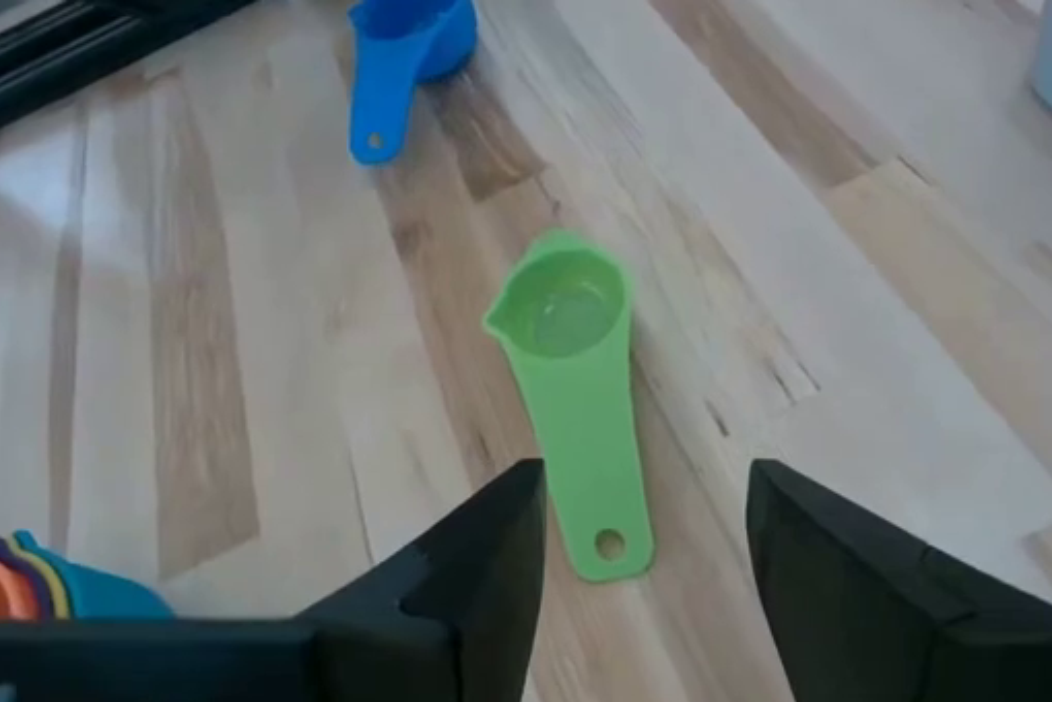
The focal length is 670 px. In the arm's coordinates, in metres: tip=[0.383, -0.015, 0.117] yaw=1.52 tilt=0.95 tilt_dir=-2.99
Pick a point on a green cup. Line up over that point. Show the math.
Green cup: at (568, 383)
Going straight down, the gripper lands at: (725, 637)
Error right in the picture ≈ -0.043 m
Error up in the picture ≈ 0.084 m
Picture right, in the arm's axes = (cos(yaw), sin(yaw)) = (cos(1.52), sin(1.52)) = (0.051, 0.999)
Picture up, in the arm's axes = (-sin(yaw), cos(yaw)) = (-0.999, 0.051)
Move = error right * picture right + error up * picture up = -0.043 * (0.051, 0.999) + 0.084 * (-0.999, 0.051) = (-0.086, -0.039) m
Goal = tip + move = (0.383, -0.015) + (-0.086, -0.039) = (0.297, -0.054) m
Distance to move = sqrt((-0.086)^2 + (-0.039)^2) = 0.094 m
Lined up before the move (within 0.02 m)? 0.094 >= 0.02, so no
